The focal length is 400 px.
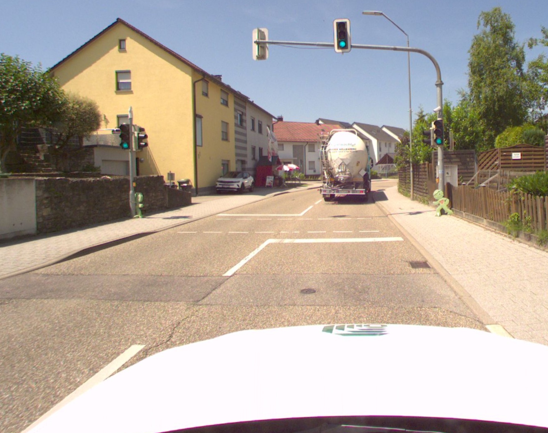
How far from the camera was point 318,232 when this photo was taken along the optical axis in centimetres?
1082

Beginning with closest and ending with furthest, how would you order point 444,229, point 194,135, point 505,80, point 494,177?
point 444,229
point 494,177
point 505,80
point 194,135

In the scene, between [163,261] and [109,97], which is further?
[109,97]

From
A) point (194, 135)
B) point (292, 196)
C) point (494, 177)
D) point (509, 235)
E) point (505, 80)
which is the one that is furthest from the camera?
point (292, 196)

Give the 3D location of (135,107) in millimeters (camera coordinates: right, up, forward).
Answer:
(-8177, 6677, 26031)

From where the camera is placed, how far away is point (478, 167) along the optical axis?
15.5 metres

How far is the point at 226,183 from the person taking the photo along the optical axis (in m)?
27.5

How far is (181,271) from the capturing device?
704cm

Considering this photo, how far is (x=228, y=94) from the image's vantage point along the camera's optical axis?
31839 millimetres

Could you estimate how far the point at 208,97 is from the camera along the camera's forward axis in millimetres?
27883

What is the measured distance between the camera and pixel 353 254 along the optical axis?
7657 millimetres

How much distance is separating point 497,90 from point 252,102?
25.5 m

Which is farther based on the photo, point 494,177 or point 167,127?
point 167,127

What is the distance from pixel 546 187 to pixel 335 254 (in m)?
4.09

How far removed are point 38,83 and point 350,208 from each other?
40.3 ft

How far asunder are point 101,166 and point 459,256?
19.1 m

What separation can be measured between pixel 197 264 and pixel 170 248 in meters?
1.77

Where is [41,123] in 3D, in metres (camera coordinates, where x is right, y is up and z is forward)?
(-6.85, 2.85, 13.45)

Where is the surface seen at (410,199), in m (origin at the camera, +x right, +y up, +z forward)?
(7.26, 0.86, 20.16)

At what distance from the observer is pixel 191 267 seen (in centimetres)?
723

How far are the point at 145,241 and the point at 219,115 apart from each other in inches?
832

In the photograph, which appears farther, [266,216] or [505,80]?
[505,80]

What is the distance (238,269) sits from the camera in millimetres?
6908
